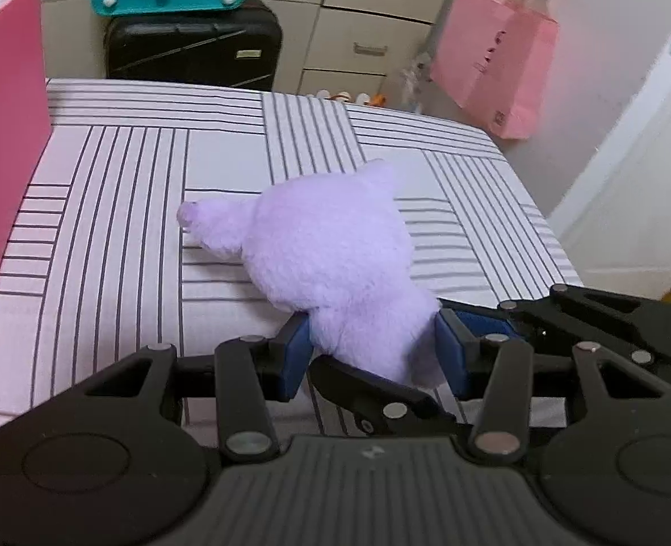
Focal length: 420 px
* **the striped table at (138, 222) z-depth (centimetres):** 21.5
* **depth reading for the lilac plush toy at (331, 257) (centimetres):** 15.4
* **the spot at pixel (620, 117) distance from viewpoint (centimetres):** 57.3
